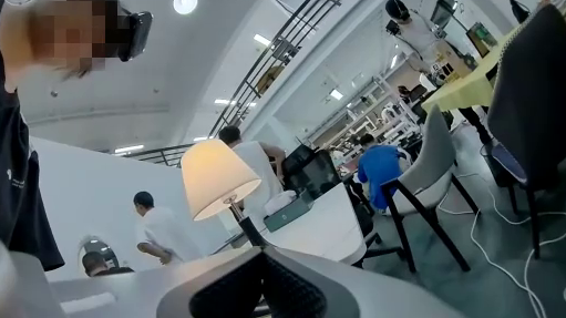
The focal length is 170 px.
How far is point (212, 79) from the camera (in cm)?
457.5
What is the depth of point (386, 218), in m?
1.500
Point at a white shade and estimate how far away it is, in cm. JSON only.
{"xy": [216, 174], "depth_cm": 36.6}
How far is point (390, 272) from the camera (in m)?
0.851
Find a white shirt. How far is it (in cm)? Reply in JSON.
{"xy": [162, 229], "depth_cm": 109.9}
